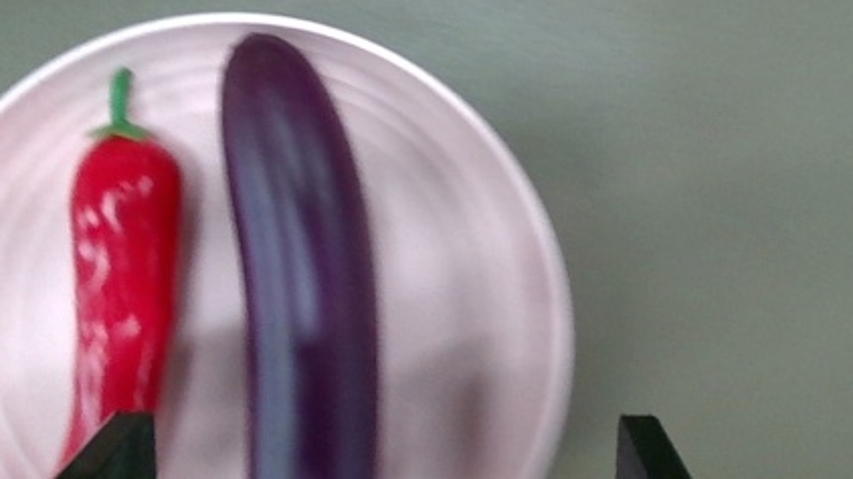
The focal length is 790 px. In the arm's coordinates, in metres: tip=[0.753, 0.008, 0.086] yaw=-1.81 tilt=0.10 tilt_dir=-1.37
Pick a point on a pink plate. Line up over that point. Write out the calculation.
Pink plate: at (471, 306)
Going straight down, the gripper lands at: (384, 348)
Gap right in the image ≈ 0.029 m
Gap up in the image ≈ 0.002 m
Image right, in the arm's axes = (cos(yaw), sin(yaw)) = (cos(-1.81), sin(-1.81)) = (-0.237, -0.972)
Image up, in the arm's axes = (-sin(yaw), cos(yaw)) = (0.972, -0.237)
Move = gap right * image right + gap up * image up = 0.029 * (-0.237, -0.972) + 0.002 * (0.972, -0.237) = (-0.005, -0.029) m
Target = tip + move = (0.753, 0.008) + (-0.005, -0.029) = (0.748, -0.021) m
Distance to move = sqrt((-0.005)^2 + (-0.029)^2) = 0.029 m
Lined up before moving (within 0.02 m)? 0.029 >= 0.02, so no
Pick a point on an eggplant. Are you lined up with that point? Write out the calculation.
Eggplant: at (308, 306)
Going straight down, the gripper lands at: (384, 348)
Gap right in the image ≈ -0.019 m
Gap up in the image ≈ 0.016 m
Image right, in the arm's axes = (cos(yaw), sin(yaw)) = (cos(-1.81), sin(-1.81)) = (-0.237, -0.972)
Image up, in the arm's axes = (-sin(yaw), cos(yaw)) = (0.972, -0.237)
Move = gap right * image right + gap up * image up = -0.019 * (-0.237, -0.972) + 0.016 * (0.972, -0.237) = (0.020, 0.015) m
Target = tip + move = (0.753, 0.008) + (0.020, 0.015) = (0.773, 0.023) m
Distance to move = sqrt(0.020^2 + 0.015^2) = 0.025 m
Lined up (within 0.02 m)? 0.025 >= 0.02, so no
